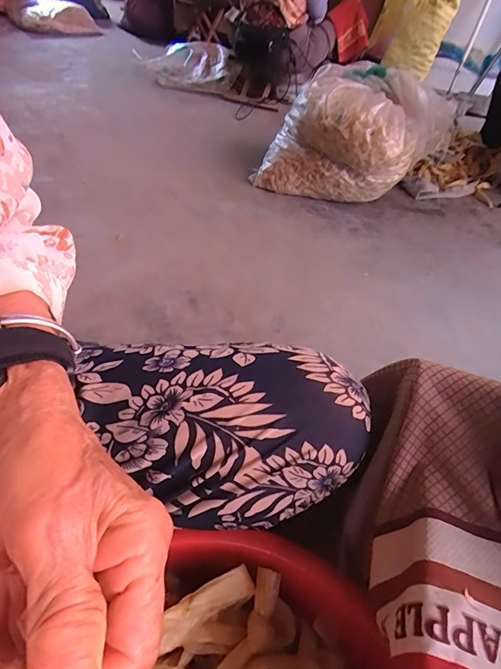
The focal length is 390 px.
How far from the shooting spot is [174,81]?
7.116 feet

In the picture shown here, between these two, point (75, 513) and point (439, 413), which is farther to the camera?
point (439, 413)

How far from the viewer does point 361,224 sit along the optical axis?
49.42 inches

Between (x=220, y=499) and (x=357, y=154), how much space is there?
3.877 feet

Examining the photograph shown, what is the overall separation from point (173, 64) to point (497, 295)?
7.319 feet

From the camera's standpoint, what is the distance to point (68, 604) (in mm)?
125

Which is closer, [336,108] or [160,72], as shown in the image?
[336,108]

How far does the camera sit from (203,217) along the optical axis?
1265 millimetres

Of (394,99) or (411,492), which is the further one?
(394,99)

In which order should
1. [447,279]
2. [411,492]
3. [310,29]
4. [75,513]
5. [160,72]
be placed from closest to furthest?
[75,513]
[411,492]
[447,279]
[310,29]
[160,72]

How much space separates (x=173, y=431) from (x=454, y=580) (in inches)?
6.82

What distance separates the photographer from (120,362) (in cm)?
27.1

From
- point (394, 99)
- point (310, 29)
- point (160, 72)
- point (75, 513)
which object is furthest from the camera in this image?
point (160, 72)

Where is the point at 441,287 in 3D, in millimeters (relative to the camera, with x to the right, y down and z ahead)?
(525, -129, 1081)

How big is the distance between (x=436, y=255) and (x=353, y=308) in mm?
366

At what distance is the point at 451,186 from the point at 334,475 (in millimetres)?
1488

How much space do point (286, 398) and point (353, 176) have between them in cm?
117.8

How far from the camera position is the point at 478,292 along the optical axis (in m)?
1.020

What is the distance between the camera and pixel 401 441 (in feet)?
0.849

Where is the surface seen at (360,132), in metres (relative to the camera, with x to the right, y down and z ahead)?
(0.317, -0.583, 1.136)

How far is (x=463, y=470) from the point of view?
24.1 cm

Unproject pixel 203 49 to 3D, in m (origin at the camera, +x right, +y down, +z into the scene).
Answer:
(-0.277, -1.679, 2.321)

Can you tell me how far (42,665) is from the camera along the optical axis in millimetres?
117
